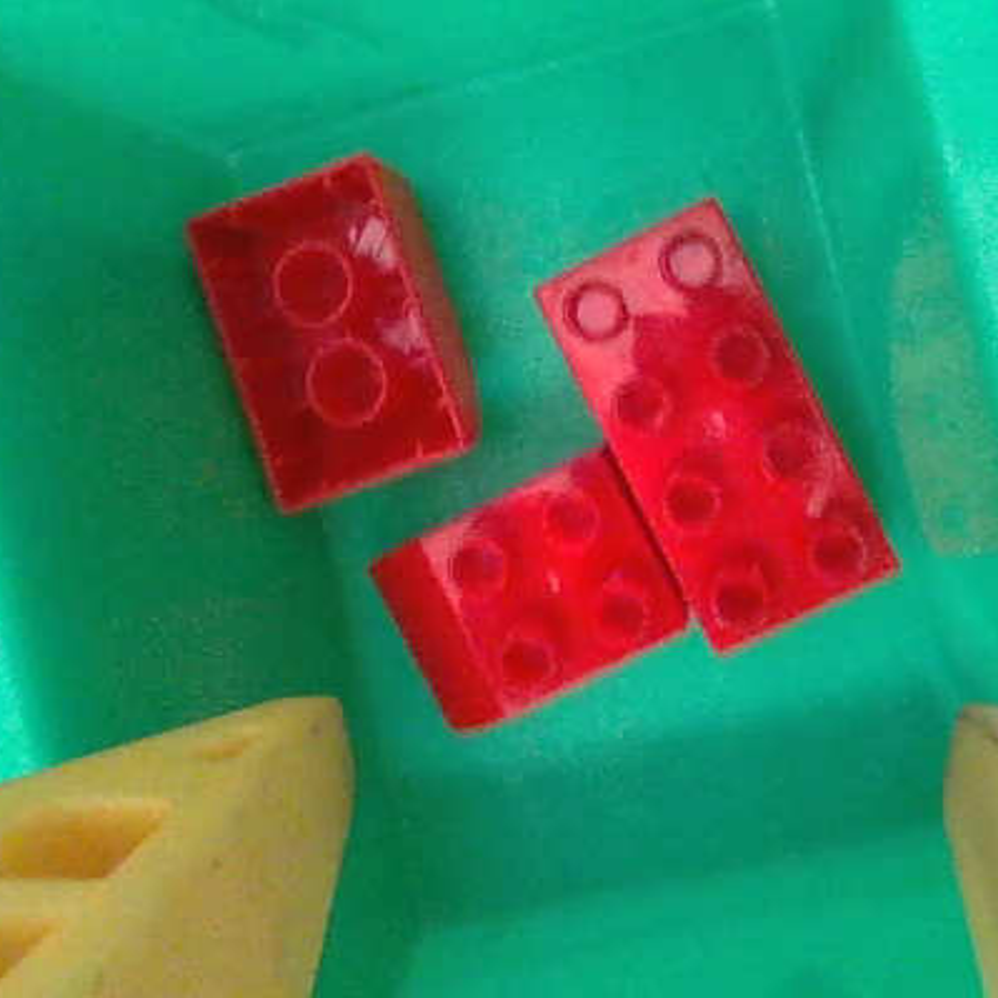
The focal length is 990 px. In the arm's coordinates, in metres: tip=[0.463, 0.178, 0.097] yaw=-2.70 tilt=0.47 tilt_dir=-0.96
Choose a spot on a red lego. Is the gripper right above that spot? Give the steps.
Red lego: at (318, 266)
Spot straight below the gripper: (679, 620)
Error right in the picture ≈ -0.056 m
Error up in the picture ≈ 0.053 m
Picture right, in the arm's axes = (cos(yaw), sin(yaw)) = (cos(-2.70), sin(-2.70)) = (-0.904, -0.427)
Picture up, in the arm's axes = (-sin(yaw), cos(yaw)) = (0.427, -0.904)
Move = error right * picture right + error up * picture up = -0.056 * (-0.904, -0.427) + 0.053 * (0.427, -0.904) = (0.073, -0.024) m
Target = tip + move = (0.463, 0.178) + (0.073, -0.024) = (0.536, 0.154) m
Length of the move = sqrt(0.073^2 + (-0.024)^2) = 0.077 m
Lined up (within 0.02 m)? 0.077 >= 0.02, so no
